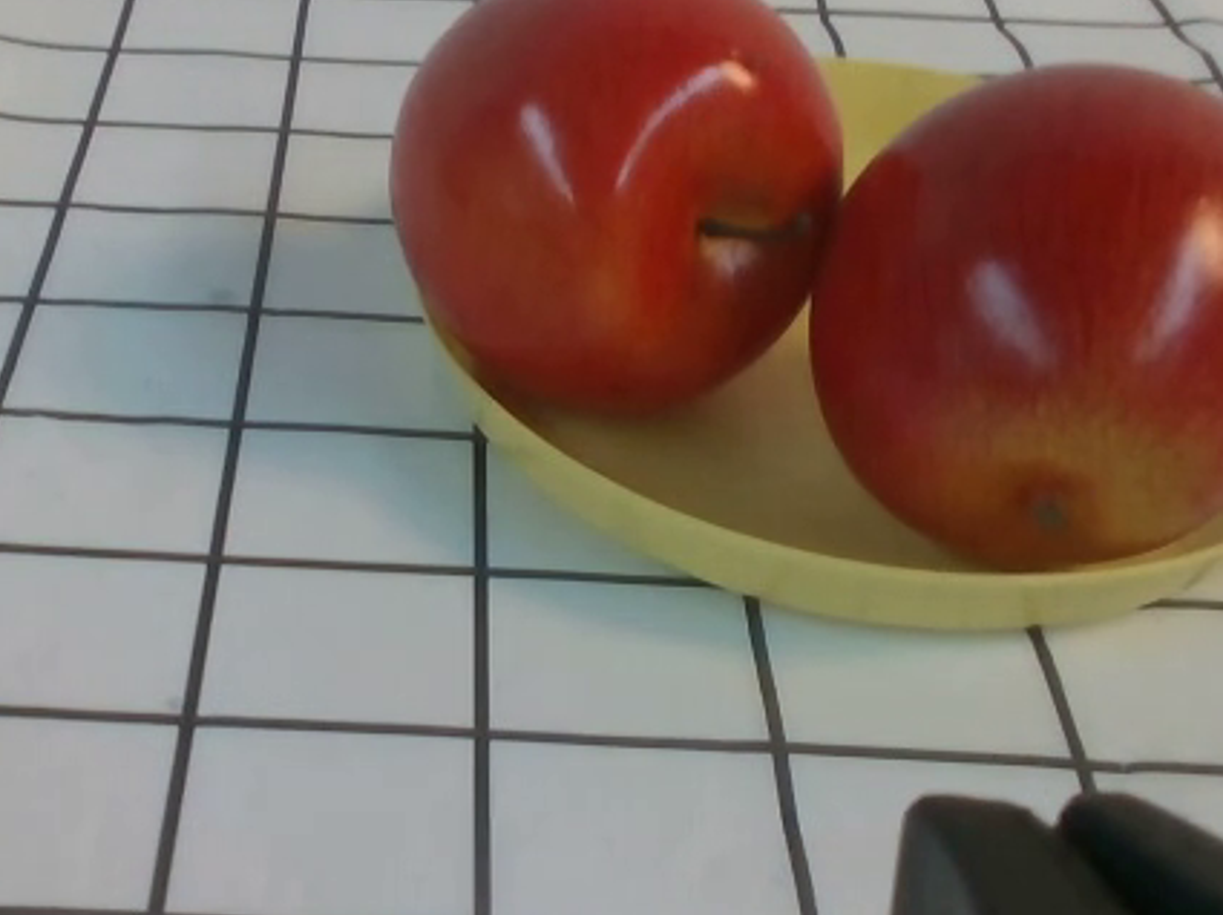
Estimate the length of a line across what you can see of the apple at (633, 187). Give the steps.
Real size ≈ 8.0 cm
Opposite edges: (398, 118), (820, 242)
Size in pixels = √((820 − 398)² + (242 − 118)²) = 440 px
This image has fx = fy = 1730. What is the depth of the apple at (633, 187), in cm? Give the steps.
Depth = focal length × real size / size in pixels = 1730 × 8.0 / 440 = 31.5 cm
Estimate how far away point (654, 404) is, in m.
0.325
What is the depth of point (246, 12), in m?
0.493
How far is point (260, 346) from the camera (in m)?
0.372
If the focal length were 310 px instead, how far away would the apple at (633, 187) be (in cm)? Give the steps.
Depth = focal length × real size / size in pixels = 310 × 8.0 / 440 = 5.6 cm
